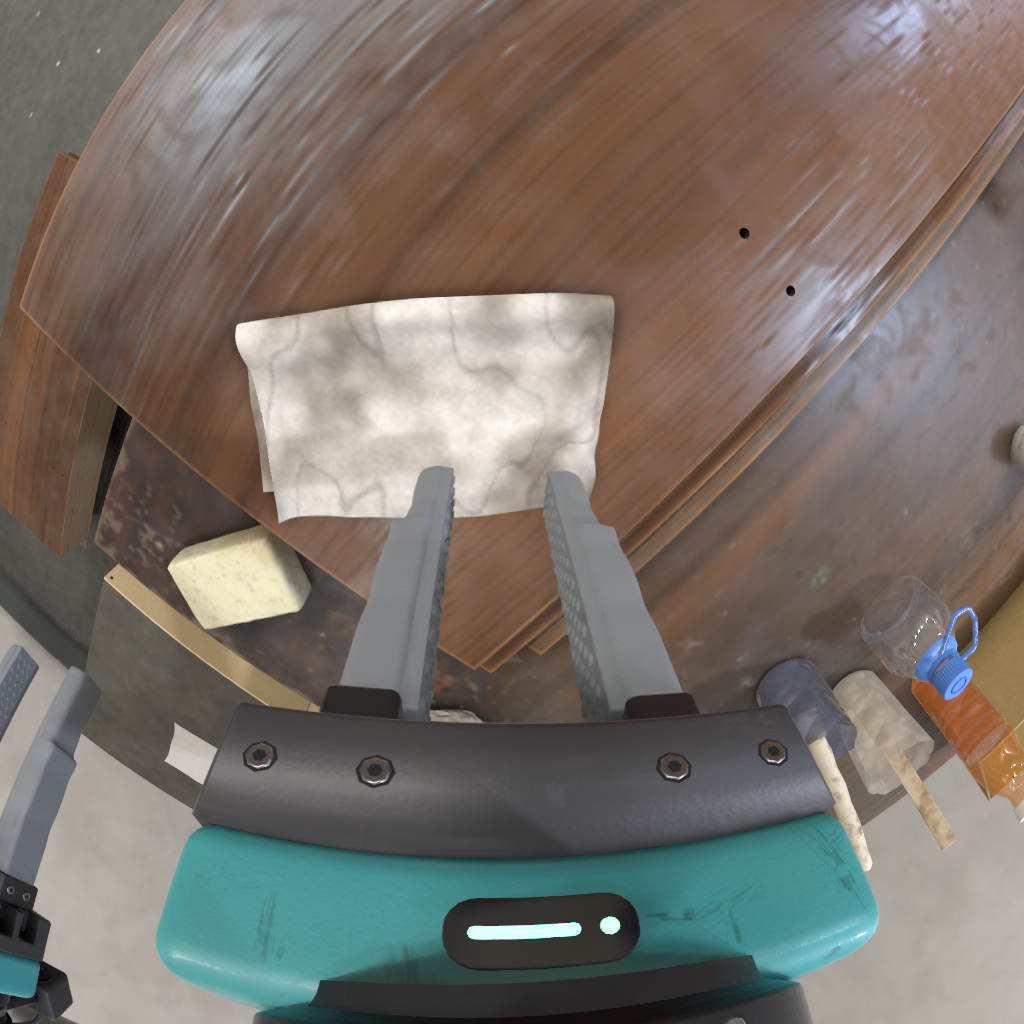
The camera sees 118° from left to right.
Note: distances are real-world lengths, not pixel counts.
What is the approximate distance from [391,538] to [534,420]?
0.361ft

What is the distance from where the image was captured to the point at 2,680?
0.432 ft

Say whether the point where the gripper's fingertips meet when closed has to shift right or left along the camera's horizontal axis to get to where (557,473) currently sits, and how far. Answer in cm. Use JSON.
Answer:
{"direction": "right", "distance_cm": 1.9}

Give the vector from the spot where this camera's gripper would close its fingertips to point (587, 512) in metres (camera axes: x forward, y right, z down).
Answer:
(-0.029, 0.025, 0.007)

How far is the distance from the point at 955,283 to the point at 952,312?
0.070 feet

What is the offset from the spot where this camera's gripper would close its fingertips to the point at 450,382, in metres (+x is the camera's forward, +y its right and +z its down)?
(0.038, -0.022, -0.048)

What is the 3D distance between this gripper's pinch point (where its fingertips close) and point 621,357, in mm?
86

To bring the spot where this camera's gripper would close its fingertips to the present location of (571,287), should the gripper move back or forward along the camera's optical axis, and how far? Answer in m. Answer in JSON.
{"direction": "forward", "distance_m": 0.023}

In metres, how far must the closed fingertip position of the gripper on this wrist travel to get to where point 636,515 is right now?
0.095

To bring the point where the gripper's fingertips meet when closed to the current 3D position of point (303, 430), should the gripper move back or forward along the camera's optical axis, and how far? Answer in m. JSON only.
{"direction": "forward", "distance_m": 0.045}

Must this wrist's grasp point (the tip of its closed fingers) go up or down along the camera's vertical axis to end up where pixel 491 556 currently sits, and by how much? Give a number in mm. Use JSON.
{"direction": "down", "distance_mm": 29}

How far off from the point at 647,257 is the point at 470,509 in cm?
13.9

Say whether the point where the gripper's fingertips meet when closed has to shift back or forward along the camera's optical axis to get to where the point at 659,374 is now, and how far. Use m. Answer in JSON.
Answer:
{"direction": "forward", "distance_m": 0.039}

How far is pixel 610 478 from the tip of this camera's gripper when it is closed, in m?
0.079

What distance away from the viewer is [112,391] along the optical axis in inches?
7.88

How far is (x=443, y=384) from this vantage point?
8.12 inches

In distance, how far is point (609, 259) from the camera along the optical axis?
18.5cm

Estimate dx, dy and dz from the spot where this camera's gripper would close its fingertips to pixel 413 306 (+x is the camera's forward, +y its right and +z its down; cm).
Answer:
(1.6, -3.5, -7.5)

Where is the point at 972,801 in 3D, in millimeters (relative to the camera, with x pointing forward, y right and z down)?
(1009, 1661, 1044)

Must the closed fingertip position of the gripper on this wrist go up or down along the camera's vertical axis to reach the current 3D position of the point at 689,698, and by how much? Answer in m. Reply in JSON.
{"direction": "down", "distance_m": 0.039}
